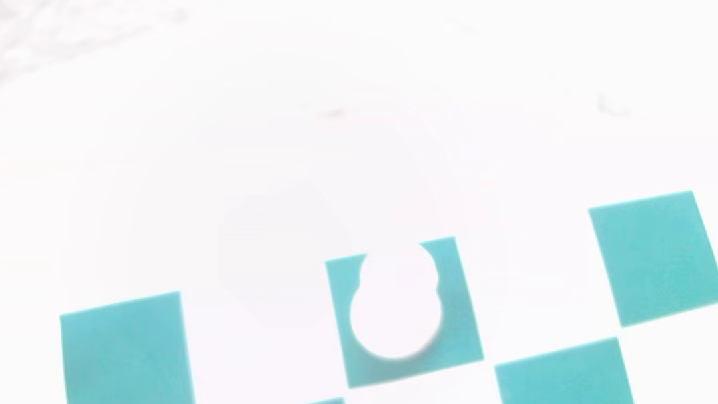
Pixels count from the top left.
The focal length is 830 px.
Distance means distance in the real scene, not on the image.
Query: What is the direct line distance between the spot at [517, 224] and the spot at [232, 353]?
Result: 86 mm
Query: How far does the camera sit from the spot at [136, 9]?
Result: 268 mm
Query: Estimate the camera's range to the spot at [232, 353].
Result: 213 mm
